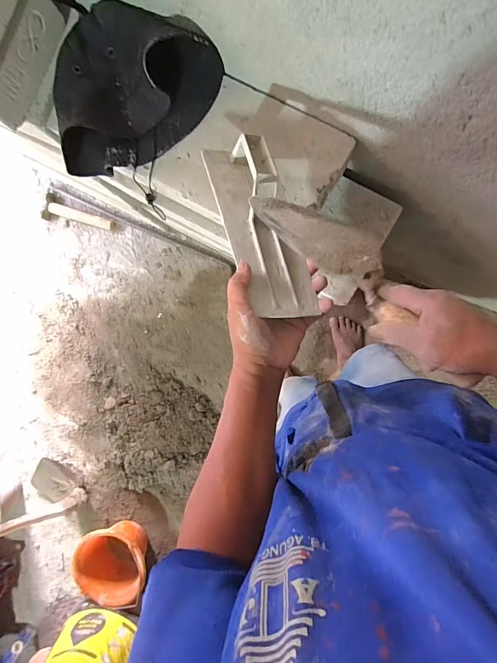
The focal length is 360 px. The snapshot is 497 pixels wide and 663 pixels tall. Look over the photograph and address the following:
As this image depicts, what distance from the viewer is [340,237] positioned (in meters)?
0.394

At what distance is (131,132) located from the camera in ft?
1.878

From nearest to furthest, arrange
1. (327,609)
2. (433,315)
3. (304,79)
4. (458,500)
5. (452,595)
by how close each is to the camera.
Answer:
(452,595)
(327,609)
(458,500)
(433,315)
(304,79)

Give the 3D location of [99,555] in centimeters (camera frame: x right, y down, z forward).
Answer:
(-52.7, 79.0, 126.7)

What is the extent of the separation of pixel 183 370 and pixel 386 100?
1.065 meters

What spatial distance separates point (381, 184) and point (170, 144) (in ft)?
1.253

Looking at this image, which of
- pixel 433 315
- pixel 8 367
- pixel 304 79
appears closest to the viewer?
pixel 433 315

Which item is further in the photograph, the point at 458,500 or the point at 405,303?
the point at 405,303

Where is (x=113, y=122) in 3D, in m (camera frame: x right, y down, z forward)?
(-0.217, -0.335, 0.566)

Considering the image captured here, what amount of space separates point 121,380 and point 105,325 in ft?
0.707

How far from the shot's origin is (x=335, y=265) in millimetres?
364

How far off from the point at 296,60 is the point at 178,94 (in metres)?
0.206

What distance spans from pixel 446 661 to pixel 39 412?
1618 millimetres

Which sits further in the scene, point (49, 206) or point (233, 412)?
point (49, 206)

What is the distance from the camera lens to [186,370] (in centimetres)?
131.9

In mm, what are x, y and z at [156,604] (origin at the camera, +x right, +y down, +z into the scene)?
(-75, 222, 294)

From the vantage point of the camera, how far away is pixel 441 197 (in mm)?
585

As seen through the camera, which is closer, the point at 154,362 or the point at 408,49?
the point at 408,49

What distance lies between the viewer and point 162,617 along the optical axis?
280 millimetres

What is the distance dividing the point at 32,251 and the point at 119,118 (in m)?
1.294

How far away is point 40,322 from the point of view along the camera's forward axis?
55.74 inches

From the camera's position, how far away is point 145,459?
4.242 ft

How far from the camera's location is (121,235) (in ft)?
4.304
